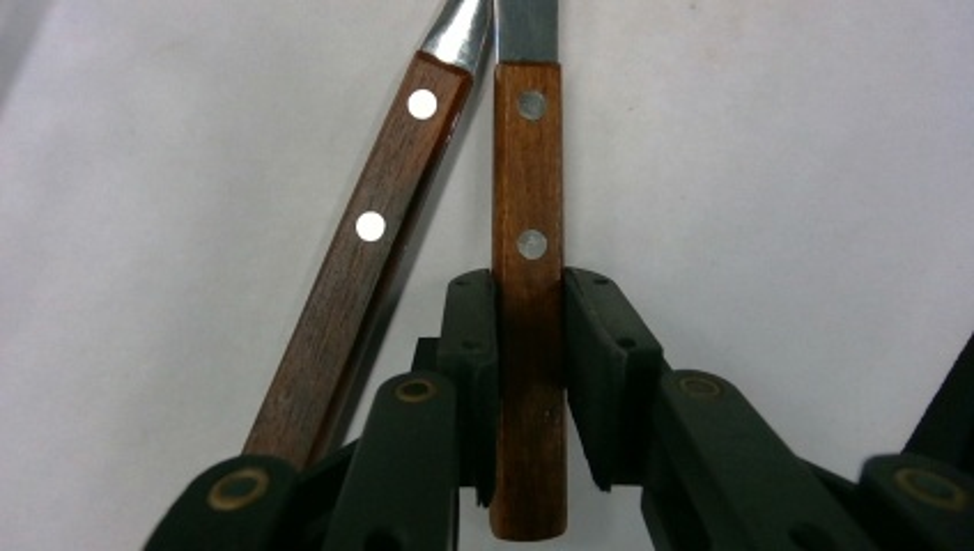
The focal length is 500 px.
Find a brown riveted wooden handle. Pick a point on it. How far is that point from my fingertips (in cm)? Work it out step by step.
Where the fingertips would meet: pixel (529, 309), depth ≈ 11.4 cm
Brown riveted wooden handle: pixel (306, 396), depth ≈ 10.3 cm
Forward = object depth - fingertip depth = 10.3 - 11.4 = -1.1 cm
Right of the fingertips ≈ -4.7 cm
Down from the fingertips ≈ 1.7 cm
Distance = √(forward² + right² + down²) = √((-1.1)² + (-4.7)² + 1.7²) = 5.1 cm
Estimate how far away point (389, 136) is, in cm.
10.2
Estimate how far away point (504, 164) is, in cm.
9.0
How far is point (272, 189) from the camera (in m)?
0.111
